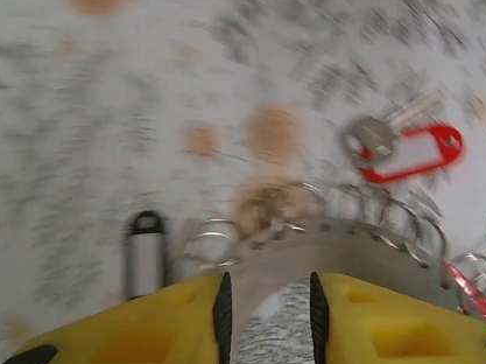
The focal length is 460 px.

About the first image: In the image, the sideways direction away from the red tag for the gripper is left.
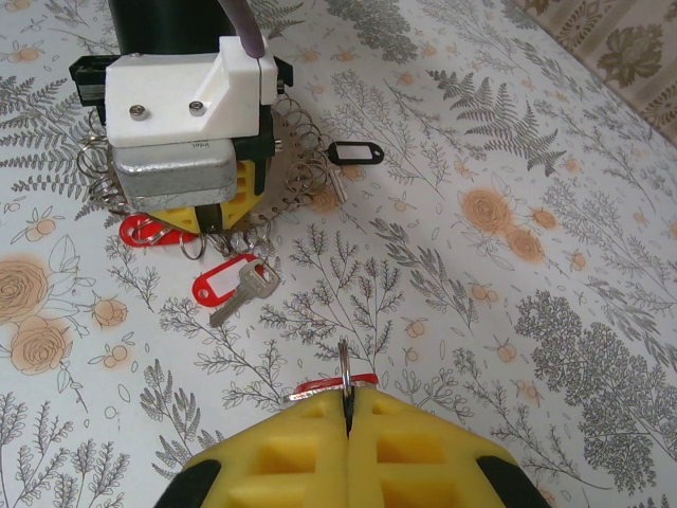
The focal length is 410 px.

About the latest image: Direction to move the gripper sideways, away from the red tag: right.
